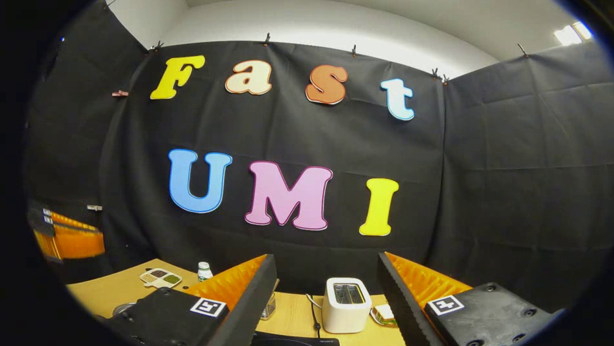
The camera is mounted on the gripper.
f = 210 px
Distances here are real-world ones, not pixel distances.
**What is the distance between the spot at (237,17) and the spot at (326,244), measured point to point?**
approx. 2.093 m

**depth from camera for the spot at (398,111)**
approx. 1.033 m

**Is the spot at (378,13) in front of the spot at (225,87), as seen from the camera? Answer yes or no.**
no

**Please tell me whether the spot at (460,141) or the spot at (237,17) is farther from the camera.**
the spot at (237,17)

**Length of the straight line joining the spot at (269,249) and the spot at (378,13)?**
approx. 2.488 m

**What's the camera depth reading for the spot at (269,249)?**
approx. 0.893 m

